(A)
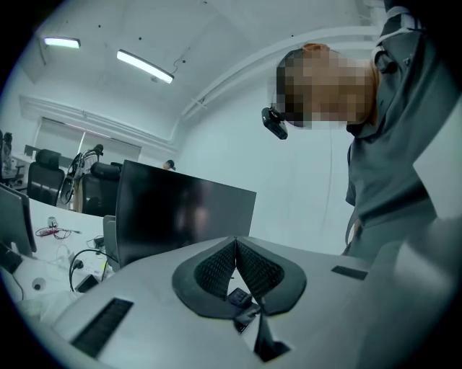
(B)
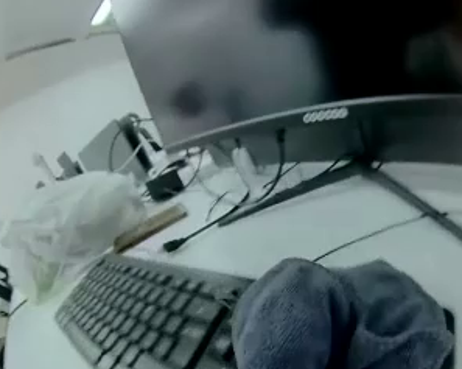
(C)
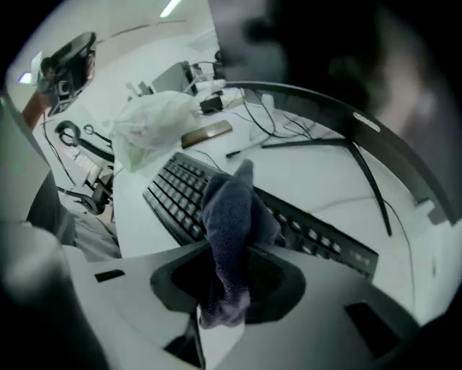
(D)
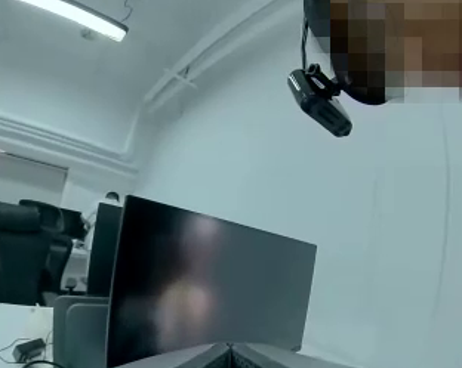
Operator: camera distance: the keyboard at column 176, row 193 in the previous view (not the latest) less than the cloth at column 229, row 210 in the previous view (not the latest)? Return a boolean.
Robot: False
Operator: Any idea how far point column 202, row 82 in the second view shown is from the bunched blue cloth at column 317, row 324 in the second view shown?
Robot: Approximately 30.0 centimetres
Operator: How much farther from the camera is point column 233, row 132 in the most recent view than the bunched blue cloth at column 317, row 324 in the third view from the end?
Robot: 177.2 centimetres
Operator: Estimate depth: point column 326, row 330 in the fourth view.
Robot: Approximately 83.4 centimetres
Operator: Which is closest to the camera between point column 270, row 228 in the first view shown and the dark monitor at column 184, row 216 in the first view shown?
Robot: The dark monitor at column 184, row 216 in the first view shown
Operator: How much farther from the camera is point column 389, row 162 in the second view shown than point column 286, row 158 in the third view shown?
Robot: 9.3 centimetres
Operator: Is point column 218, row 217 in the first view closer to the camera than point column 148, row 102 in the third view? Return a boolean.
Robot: False
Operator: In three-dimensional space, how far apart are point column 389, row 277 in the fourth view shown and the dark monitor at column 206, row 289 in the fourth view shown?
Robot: Approximately 81.4 centimetres
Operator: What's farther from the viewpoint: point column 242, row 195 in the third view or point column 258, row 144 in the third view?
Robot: Point column 258, row 144 in the third view
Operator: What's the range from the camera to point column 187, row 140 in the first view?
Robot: Approximately 247.5 centimetres
